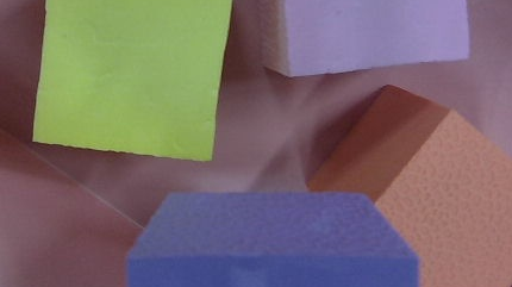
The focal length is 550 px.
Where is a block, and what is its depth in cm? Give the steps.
Position in the image: (235, 270)
Opposite edges: (128, 272), (417, 272)
Span in the image = 417 − 128 = 289 px
True span ≈ 5.2 cm
Distance from the camera = focal length × true span / span in the image = 550 × 5.2 / 289 = 9.9 cm
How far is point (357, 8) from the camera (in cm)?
18.5
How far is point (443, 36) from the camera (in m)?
0.19
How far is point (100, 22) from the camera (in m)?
0.18
